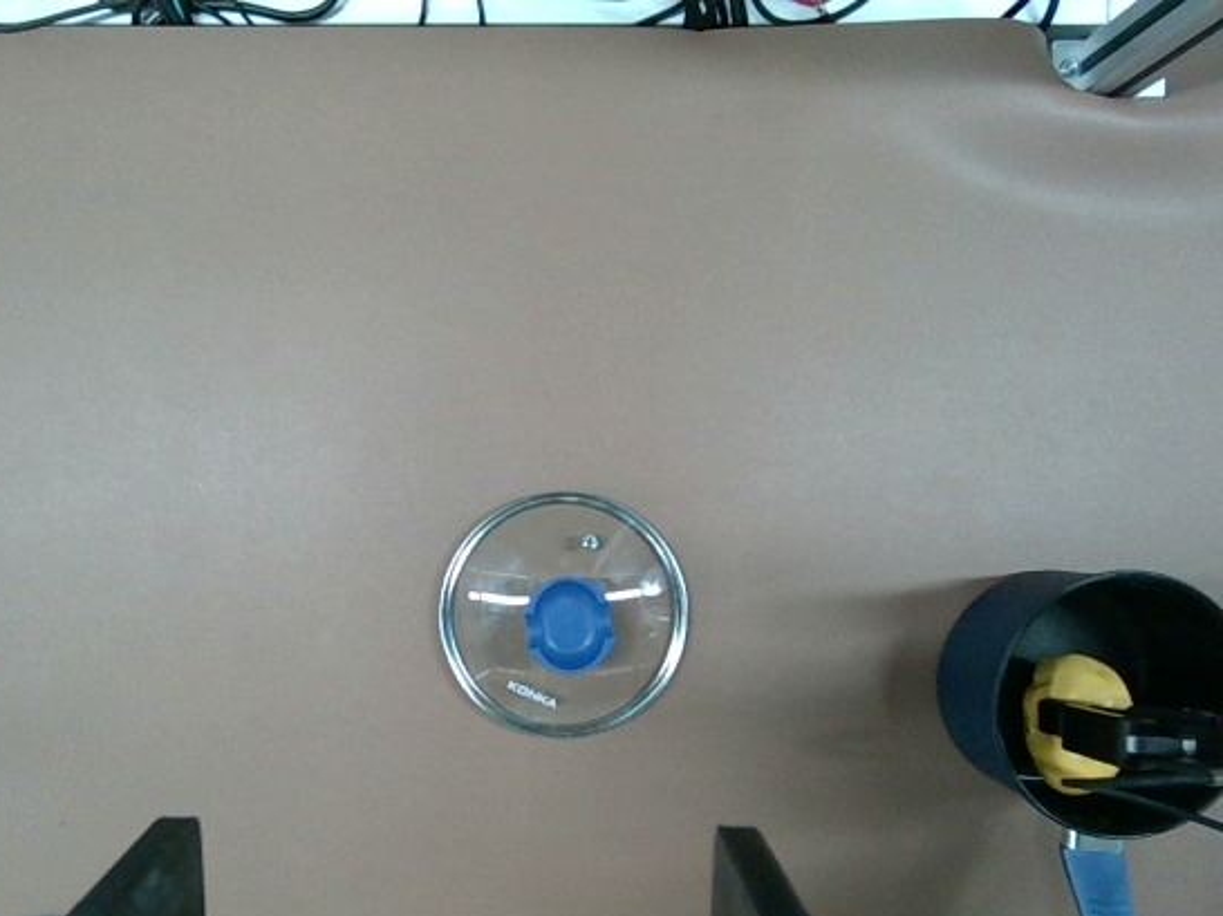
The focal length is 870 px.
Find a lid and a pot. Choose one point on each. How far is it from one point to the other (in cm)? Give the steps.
Lid: pixel (563, 612), depth: about 56.2 cm
Pot: pixel (982, 679), depth: about 55.6 cm
Gap in the image plane: about 27.3 cm
Depth gap = 56.2 - 55.6 = 0.6 cm
Total distance = sqrt(gap in the image plane^2 + depth gap^2) = sqrt(27.3^2 + 0.6^2) = 27.3 cm
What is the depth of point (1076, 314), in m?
0.617
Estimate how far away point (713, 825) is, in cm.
62.3
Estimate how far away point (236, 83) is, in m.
0.599
